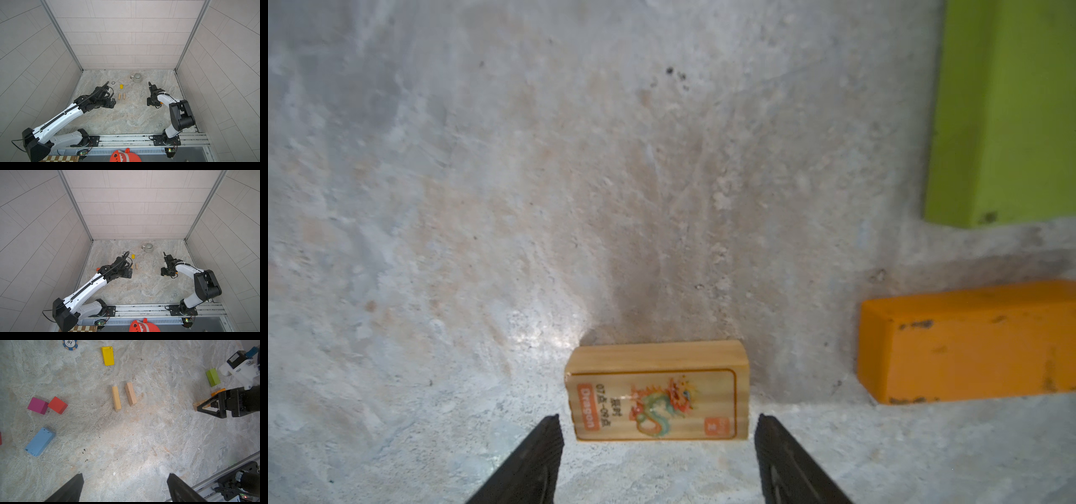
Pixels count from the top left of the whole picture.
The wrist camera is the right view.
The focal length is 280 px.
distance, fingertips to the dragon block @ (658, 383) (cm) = 1.7
